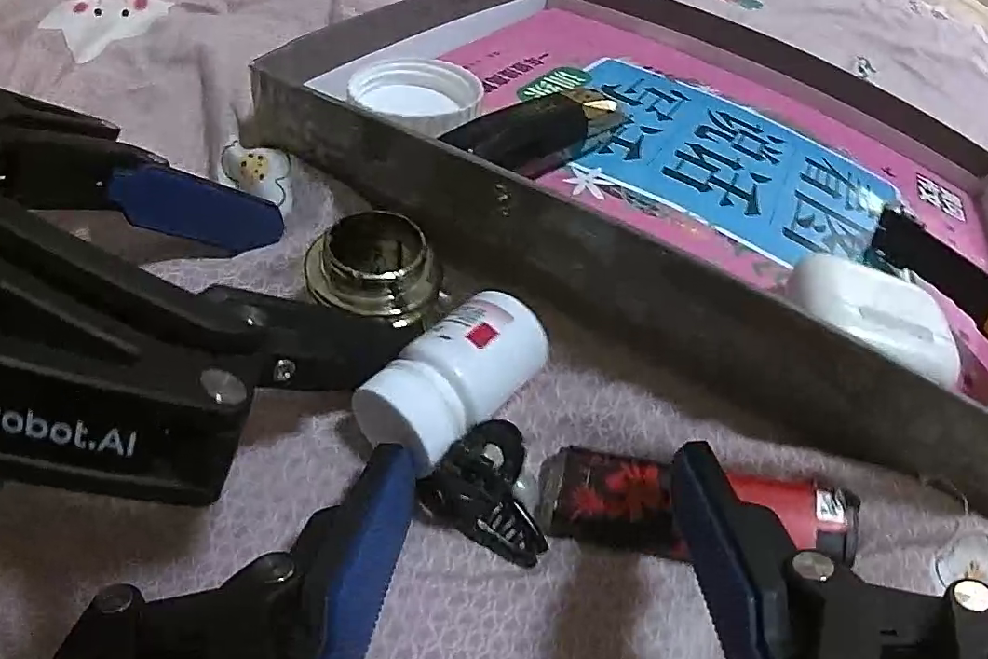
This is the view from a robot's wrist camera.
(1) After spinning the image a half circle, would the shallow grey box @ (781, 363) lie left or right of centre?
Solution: left
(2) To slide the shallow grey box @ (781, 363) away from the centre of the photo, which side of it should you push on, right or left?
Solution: left
